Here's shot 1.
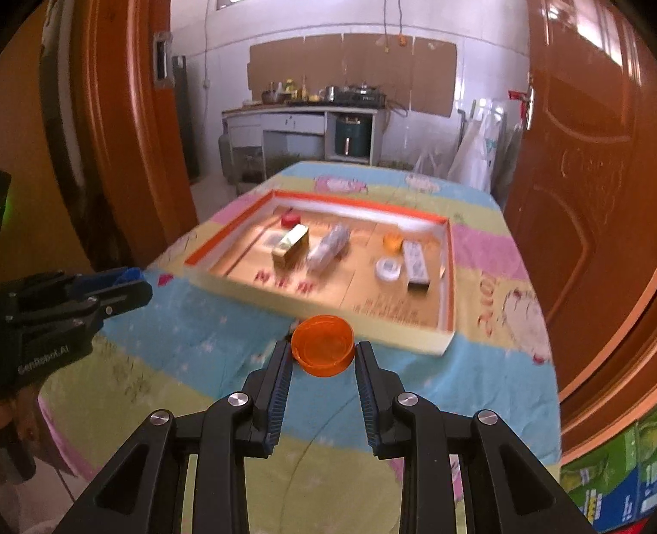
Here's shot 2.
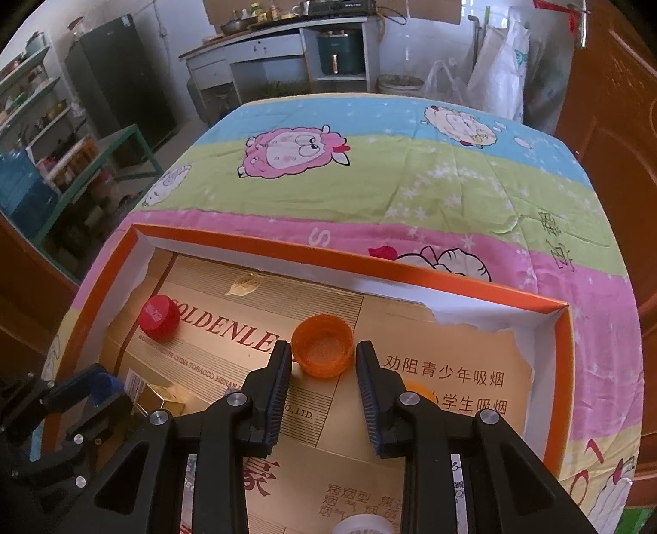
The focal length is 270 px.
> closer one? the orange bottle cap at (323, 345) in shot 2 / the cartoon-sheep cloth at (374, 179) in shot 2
The orange bottle cap.
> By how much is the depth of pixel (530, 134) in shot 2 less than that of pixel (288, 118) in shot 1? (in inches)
54.3 in.
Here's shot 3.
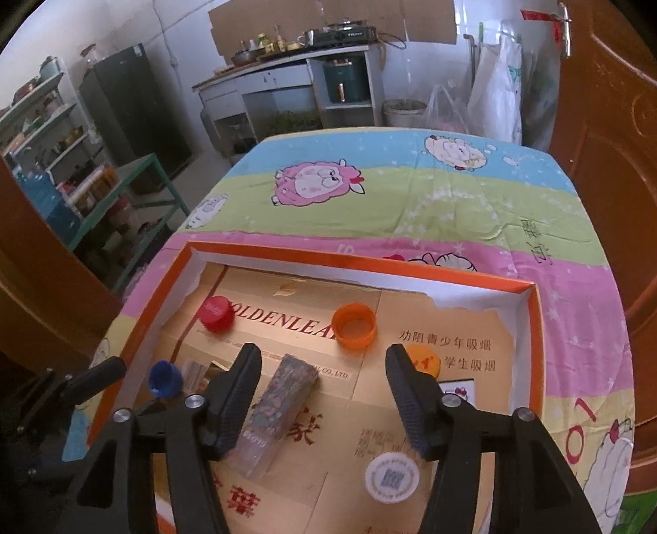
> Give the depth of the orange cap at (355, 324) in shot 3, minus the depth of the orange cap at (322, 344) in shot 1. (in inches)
2.1 in.
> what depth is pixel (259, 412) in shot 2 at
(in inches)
2.8 in.
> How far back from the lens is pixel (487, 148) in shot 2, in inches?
8.9 in.
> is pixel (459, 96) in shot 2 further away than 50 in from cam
No.
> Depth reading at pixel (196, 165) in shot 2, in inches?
10.7 in.
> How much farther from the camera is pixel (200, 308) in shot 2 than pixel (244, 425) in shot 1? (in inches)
3.3 in.
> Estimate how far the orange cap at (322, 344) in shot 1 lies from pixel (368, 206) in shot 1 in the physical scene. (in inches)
12.4 in.
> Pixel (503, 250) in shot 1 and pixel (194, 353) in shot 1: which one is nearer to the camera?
Pixel (194, 353) in shot 1.
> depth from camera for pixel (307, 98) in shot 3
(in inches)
60.7 in.
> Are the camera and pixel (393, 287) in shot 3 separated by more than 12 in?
No.
